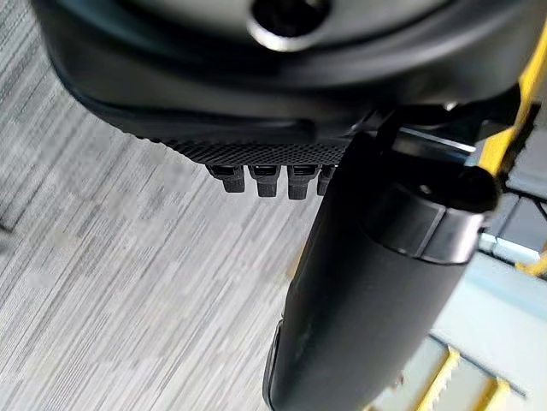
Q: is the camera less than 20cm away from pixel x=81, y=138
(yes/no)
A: no
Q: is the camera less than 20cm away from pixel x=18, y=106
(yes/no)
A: no
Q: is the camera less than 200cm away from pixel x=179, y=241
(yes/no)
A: yes
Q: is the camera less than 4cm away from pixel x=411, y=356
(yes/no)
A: no
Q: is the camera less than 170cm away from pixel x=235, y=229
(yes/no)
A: yes
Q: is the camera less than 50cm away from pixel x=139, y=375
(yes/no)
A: no
